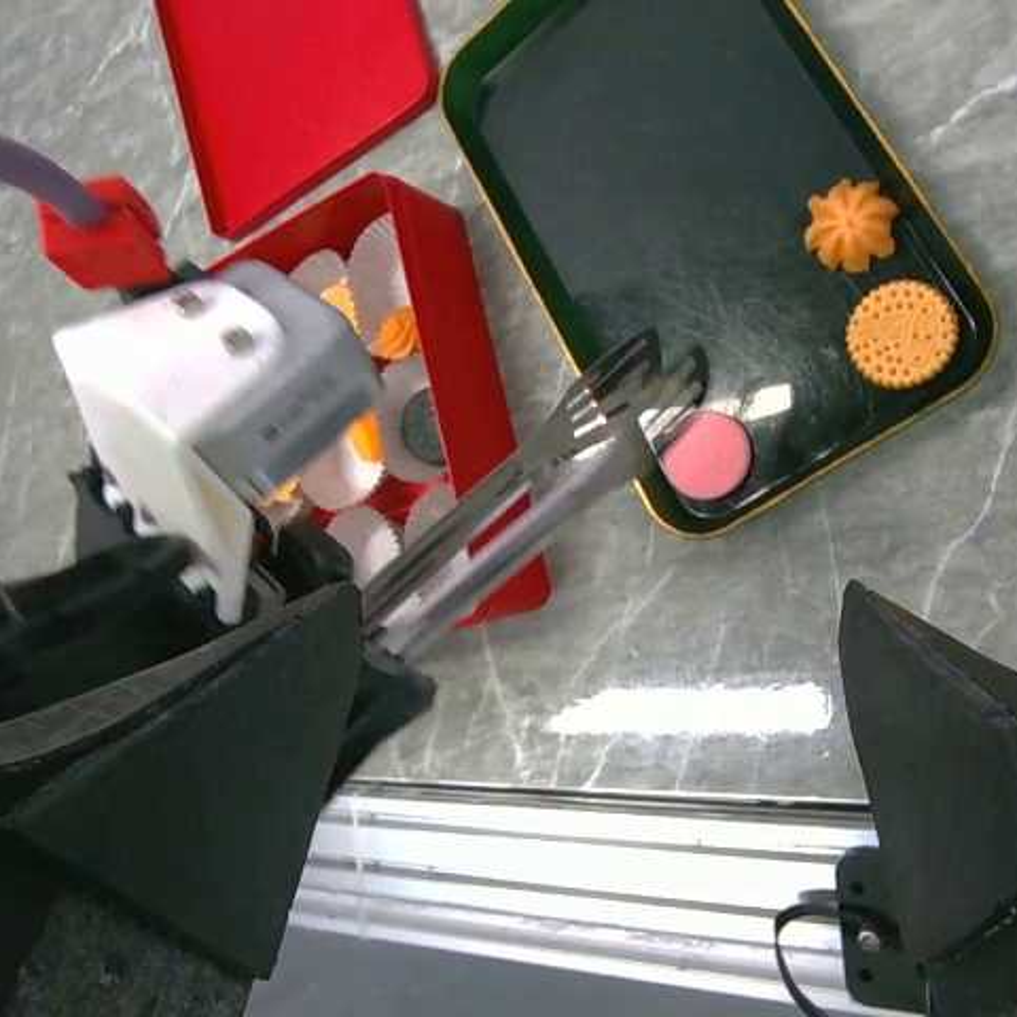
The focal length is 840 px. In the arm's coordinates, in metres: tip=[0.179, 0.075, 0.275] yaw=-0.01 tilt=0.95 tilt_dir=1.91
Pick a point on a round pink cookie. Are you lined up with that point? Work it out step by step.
Round pink cookie: at (706, 456)
Spot straight below the gripper: (869, 540)
Gap right in the picture ≈ -0.076 m
Gap up in the picture ≈ 0.041 m
Picture right, in the arm's axes = (cos(yaw), sin(yaw)) = (cos(-0.01), sin(-0.01)) = (1.000, -0.010)
Picture up, in the arm's axes = (-sin(yaw), cos(yaw)) = (0.010, 1.000)
Move = gap right × picture right + gap up × picture up = -0.076 × (1.000, -0.010) + 0.041 × (0.010, 1.000) = (-0.076, 0.042) m
Goal = tip + move = (0.179, 0.075) + (-0.076, 0.042) = (0.103, 0.117) m
Length of the move = √((-0.076)² + 0.042²) = 0.087 m
Lined up (within 0.02 m)? 0.087 ≥ 0.02, so no
